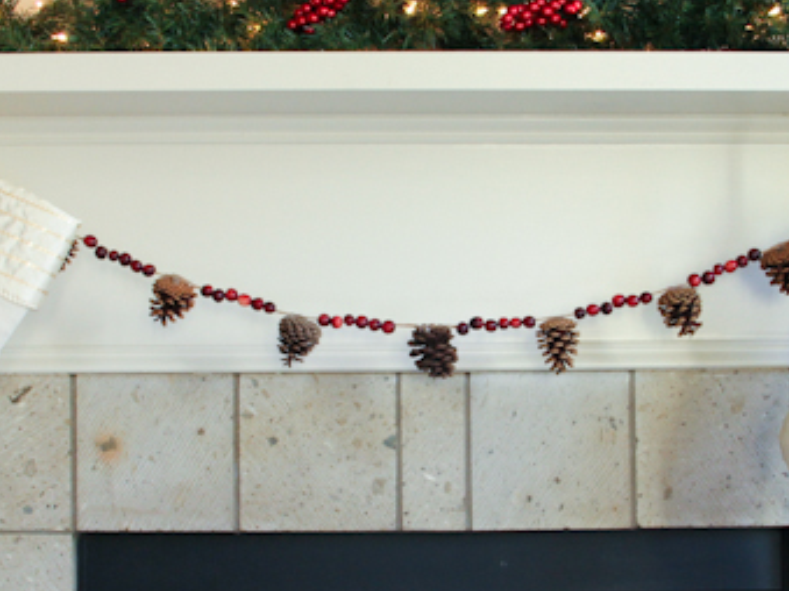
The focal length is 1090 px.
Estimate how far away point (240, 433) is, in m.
1.414
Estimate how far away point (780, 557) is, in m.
1.454
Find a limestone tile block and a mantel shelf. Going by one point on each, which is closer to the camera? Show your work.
Limestone tile block: at (157, 452), depth: about 141.5 cm
Mantel shelf: at (429, 87), depth: about 127.8 cm
Compare the depths: 127.8 < 141.5
Answer: mantel shelf
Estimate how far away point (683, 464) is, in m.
1.421
